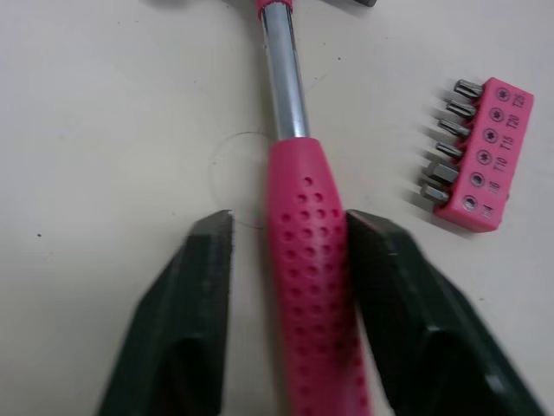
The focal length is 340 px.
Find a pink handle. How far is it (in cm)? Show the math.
Pixel: (324, 361)
Endpoints: (275, 284), (347, 274)
Apparent size = sqrt((347 - 275)^2 + (284 - 274)^2) = 73 px
Actual size ≈ 1.9 cm
Depth = focal length * actual size / apparent size = 340 * 1.9 / 73 = 8.8 cm
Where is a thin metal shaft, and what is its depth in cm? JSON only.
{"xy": [289, 108], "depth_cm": 9.9}
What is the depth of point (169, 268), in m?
0.068
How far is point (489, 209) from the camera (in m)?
0.097
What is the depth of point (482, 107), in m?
0.101
